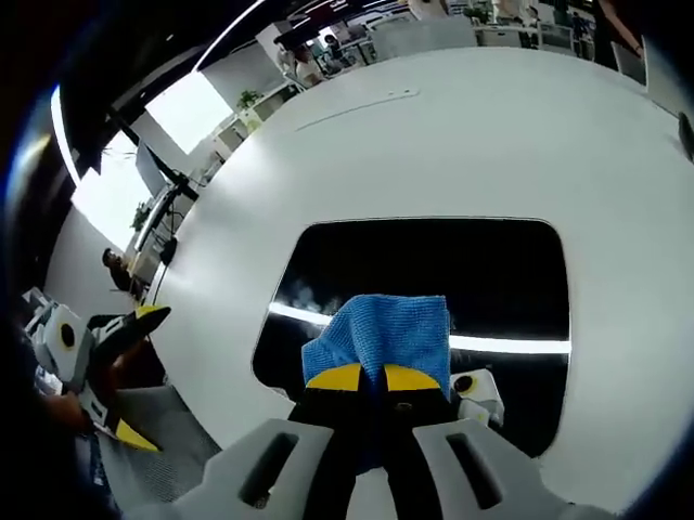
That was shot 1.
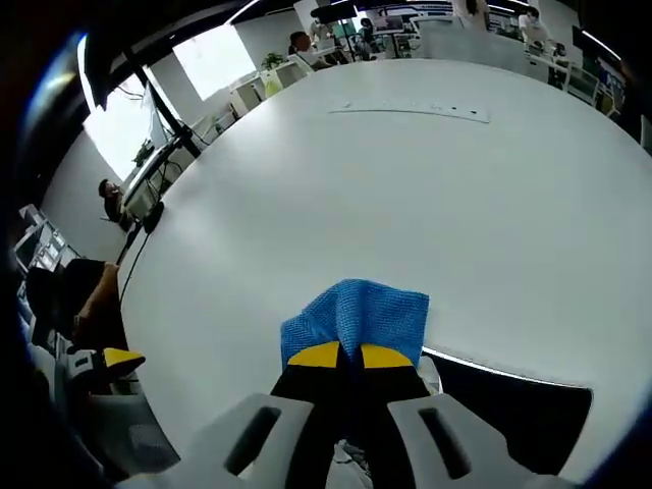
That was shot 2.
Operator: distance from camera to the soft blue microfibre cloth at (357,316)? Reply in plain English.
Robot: 0.105 meters.
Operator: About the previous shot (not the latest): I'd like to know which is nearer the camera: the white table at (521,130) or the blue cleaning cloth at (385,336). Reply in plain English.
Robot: The blue cleaning cloth is closest.
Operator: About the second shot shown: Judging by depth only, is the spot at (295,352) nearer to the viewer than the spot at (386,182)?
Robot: yes
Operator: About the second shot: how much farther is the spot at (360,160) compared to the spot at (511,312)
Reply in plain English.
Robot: Around 0.132 meters deeper.
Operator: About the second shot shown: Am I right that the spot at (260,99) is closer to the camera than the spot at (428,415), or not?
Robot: no
